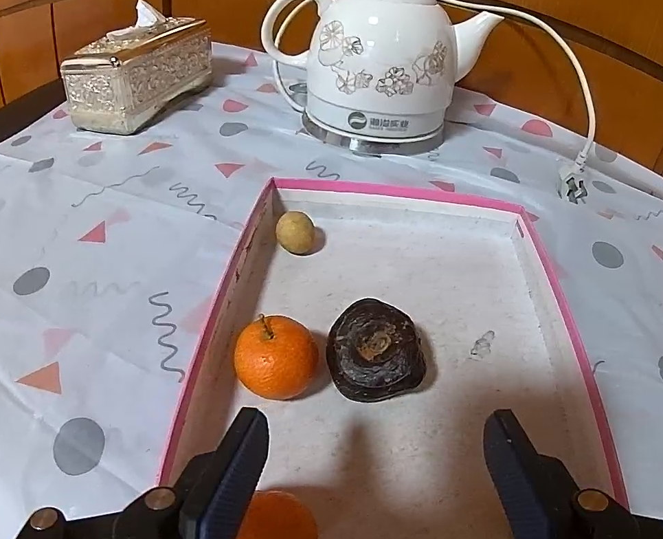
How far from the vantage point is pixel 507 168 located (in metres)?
0.389

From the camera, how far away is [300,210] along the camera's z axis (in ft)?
0.982

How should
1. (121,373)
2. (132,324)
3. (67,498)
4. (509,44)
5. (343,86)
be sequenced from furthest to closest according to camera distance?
(509,44)
(343,86)
(132,324)
(121,373)
(67,498)

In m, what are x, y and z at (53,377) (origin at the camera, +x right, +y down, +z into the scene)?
(-0.154, 0.055, 0.190)

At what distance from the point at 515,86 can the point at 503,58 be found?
0.037 metres

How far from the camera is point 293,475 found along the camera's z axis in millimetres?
164

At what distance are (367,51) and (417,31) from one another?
0.160 feet

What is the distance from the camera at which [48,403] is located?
17.7 cm

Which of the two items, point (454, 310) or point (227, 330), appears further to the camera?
point (454, 310)

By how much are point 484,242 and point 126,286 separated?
246 mm

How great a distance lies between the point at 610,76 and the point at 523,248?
301 mm

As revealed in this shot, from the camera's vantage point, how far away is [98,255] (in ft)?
0.877

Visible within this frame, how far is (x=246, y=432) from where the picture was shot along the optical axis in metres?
0.098

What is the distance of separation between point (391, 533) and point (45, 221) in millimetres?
336

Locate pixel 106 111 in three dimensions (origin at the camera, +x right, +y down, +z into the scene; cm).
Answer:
(-25.1, -17.7, 39.7)

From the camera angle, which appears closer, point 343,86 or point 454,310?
point 454,310

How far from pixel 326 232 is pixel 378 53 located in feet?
0.557

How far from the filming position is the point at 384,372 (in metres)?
0.182

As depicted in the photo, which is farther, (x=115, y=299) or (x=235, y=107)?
(x=235, y=107)

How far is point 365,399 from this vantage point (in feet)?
0.618

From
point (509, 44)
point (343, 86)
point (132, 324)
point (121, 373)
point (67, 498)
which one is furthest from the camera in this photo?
point (509, 44)

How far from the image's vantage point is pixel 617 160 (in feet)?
1.330

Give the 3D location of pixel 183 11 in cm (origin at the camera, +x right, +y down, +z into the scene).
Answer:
(-24.4, -41.2, 55.4)
